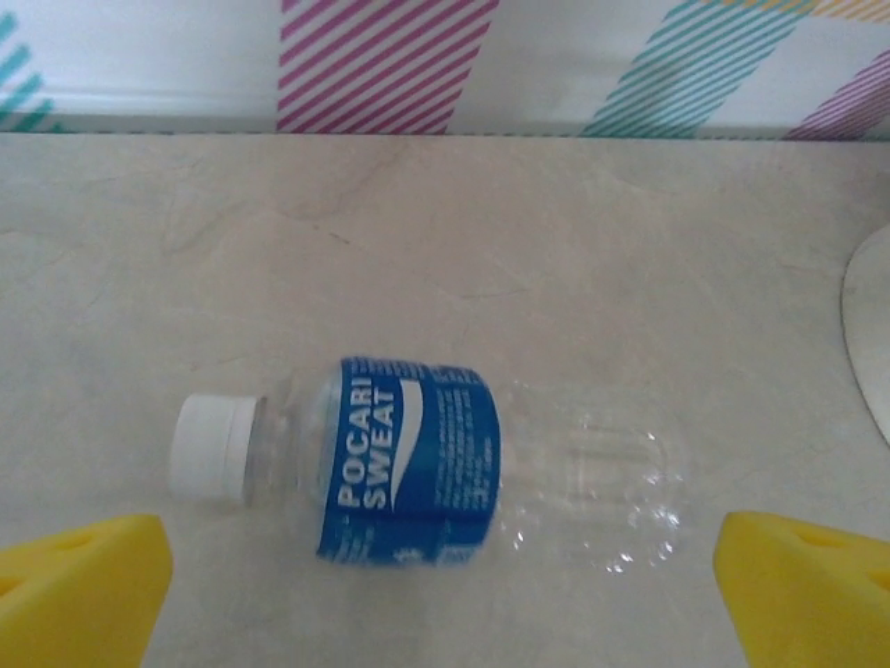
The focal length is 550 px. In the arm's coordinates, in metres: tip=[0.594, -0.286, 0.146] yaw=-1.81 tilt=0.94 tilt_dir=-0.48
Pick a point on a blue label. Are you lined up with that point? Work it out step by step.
Blue label: pixel (415, 462)
Going straight down, the gripper lands at: (370, 562)
Gap right in the picture ≈ 0.009 m
Gap up in the picture ≈ 0.024 m
Picture right, in the arm's axes = (cos(yaw), sin(yaw)) = (cos(-1.81), sin(-1.81)) = (-0.237, -0.972)
Picture up, in the arm's axes = (-sin(yaw), cos(yaw)) = (0.972, -0.237)
Move = gap right × picture right + gap up × picture up = 0.009 × (-0.237, -0.972) + 0.024 × (0.972, -0.237) = (0.021, -0.014) m
Target = tip + move = (0.594, -0.286) + (0.021, -0.014) = (0.615, -0.300) m
Length of the move = √(0.021² + (-0.014)²) = 0.025 m
Lined up (within 0.02 m)? 0.025 ≥ 0.02, so no
